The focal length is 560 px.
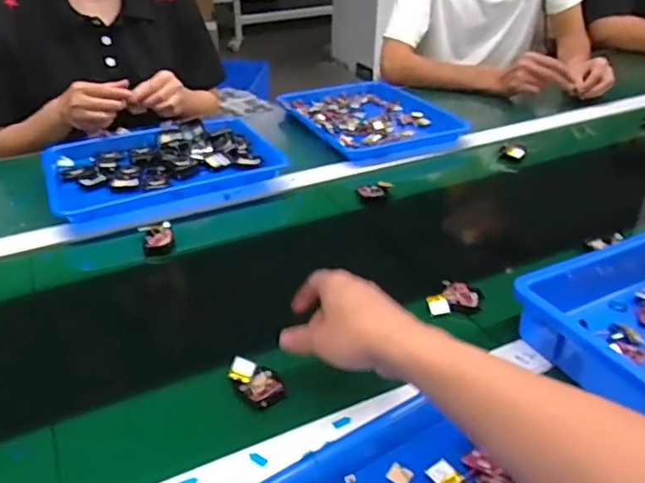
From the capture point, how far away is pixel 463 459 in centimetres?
44.0

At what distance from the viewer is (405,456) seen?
1.449ft

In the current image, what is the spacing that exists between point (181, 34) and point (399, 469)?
2.857ft

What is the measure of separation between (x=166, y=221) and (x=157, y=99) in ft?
0.924

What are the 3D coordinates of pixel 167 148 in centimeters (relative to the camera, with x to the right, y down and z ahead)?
(-23.8, -14.4, 85.4)

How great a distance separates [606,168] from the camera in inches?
62.53

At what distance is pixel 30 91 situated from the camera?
36.91 inches

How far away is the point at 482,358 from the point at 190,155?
0.594 m

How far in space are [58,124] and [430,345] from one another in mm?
773

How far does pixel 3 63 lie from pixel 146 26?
24.5 cm

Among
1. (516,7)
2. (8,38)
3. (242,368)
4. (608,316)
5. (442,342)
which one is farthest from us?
(516,7)

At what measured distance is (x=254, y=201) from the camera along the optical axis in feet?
2.708

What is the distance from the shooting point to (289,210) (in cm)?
80.5

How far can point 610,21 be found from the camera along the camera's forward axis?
1386mm

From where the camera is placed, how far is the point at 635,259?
2.066 ft

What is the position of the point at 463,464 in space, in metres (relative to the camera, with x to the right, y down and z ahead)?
(0.108, 0.171, 0.437)

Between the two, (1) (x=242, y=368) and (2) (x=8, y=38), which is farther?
(2) (x=8, y=38)

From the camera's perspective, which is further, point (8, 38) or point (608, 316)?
point (8, 38)

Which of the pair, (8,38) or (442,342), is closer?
(442,342)

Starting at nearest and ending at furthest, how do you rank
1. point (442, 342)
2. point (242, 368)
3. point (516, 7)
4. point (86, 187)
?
point (442, 342), point (242, 368), point (86, 187), point (516, 7)

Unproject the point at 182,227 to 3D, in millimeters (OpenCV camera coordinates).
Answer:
(-184, -18, 732)

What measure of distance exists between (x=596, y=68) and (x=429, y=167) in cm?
48.7

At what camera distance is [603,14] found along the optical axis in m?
1.432
